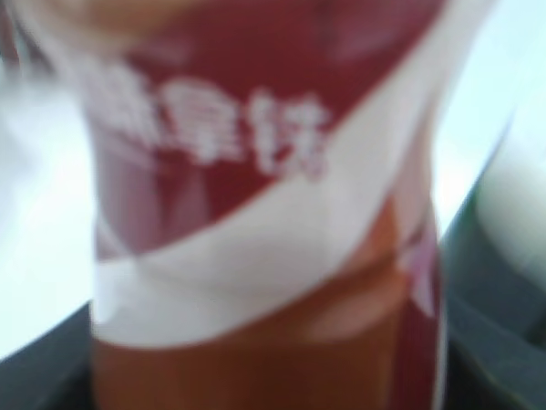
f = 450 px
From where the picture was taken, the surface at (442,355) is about 7.6 centimeters away.
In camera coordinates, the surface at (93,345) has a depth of 7.8 centimeters.
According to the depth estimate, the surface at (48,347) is 7.7 centimeters from the camera.
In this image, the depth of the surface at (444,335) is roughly 7.9 centimeters.
